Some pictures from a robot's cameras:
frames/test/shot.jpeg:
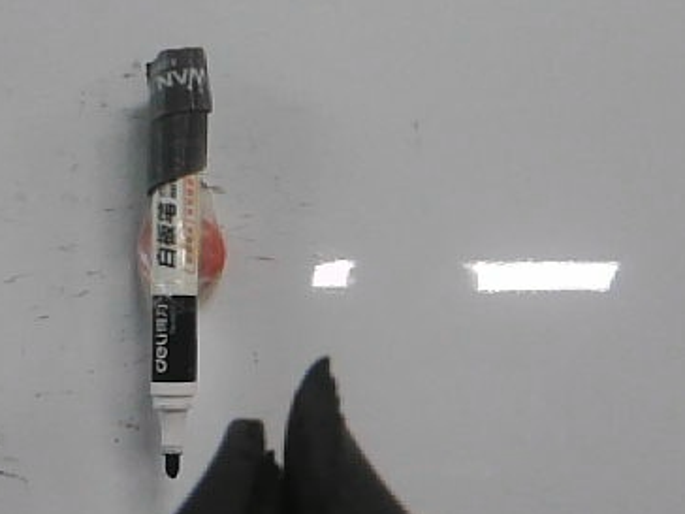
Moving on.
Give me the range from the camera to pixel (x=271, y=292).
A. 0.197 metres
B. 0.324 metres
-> B.
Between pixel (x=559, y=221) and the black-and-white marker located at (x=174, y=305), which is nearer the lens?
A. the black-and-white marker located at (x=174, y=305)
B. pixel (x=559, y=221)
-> A.
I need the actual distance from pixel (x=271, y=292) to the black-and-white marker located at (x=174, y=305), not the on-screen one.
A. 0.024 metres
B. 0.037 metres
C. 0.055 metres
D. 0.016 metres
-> C.
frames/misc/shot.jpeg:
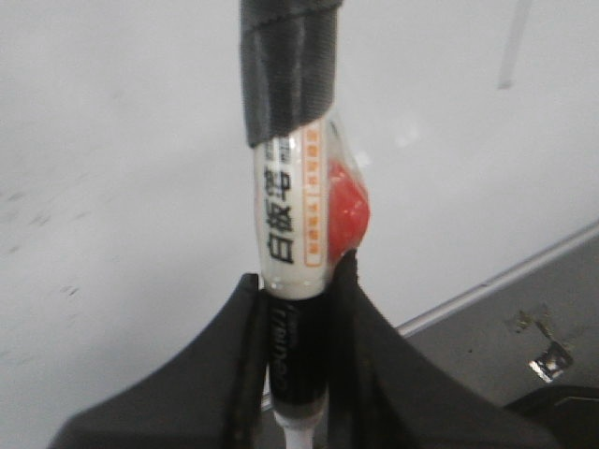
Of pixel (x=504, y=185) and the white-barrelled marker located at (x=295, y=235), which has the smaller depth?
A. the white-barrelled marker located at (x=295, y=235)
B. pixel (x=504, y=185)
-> A.
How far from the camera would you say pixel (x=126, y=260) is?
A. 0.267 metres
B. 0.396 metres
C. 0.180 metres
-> A.
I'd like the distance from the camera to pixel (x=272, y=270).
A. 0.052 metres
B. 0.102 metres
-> B.
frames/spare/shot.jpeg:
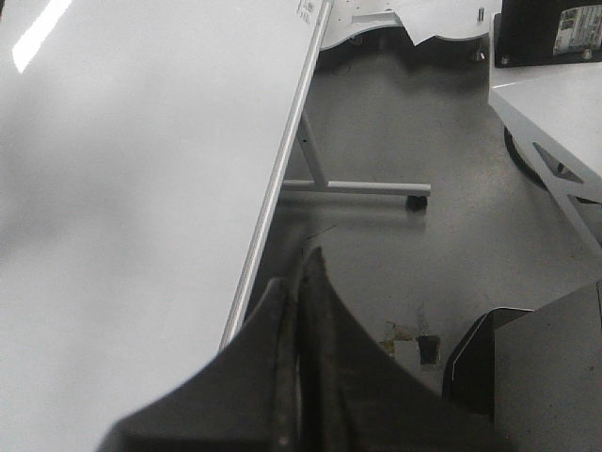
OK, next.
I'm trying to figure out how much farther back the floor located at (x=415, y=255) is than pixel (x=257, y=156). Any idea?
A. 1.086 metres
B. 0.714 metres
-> B.
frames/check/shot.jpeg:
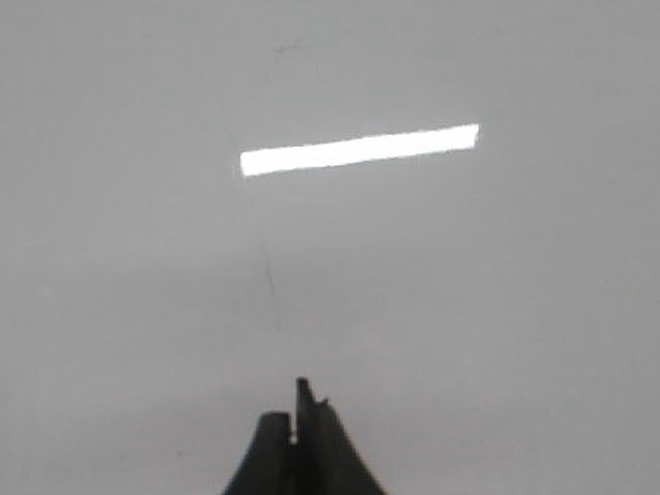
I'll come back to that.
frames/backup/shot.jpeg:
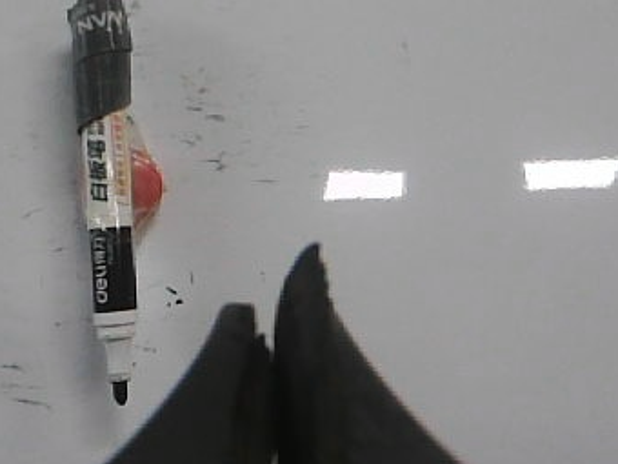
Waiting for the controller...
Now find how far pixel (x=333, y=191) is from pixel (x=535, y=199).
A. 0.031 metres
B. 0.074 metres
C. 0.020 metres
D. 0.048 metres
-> B.
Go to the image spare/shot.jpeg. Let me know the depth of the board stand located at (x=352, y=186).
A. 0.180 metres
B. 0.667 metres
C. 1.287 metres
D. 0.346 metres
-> C.
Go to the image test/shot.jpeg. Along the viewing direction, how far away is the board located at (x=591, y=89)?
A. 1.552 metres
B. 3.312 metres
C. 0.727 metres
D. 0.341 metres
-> D.
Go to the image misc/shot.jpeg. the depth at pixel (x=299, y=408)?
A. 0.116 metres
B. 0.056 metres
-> A.
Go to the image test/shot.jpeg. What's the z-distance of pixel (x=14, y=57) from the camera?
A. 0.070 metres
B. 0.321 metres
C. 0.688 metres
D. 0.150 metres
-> B.
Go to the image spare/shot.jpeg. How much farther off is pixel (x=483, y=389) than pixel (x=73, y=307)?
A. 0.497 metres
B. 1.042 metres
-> A.
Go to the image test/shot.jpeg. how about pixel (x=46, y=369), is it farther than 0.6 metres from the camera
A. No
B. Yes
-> A.
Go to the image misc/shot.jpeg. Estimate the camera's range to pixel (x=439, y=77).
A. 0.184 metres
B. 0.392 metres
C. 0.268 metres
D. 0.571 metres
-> C.
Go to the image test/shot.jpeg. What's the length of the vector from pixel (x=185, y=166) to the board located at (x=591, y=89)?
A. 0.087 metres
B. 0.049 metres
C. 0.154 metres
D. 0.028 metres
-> C.
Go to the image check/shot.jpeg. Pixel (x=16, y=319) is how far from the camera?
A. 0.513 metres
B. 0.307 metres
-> B.
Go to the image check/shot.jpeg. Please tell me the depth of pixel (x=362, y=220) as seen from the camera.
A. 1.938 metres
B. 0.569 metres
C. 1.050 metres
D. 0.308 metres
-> D.
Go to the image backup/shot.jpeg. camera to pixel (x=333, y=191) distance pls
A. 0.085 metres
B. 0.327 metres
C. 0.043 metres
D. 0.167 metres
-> B.
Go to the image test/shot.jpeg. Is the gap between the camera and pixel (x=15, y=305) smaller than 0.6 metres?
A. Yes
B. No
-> A.
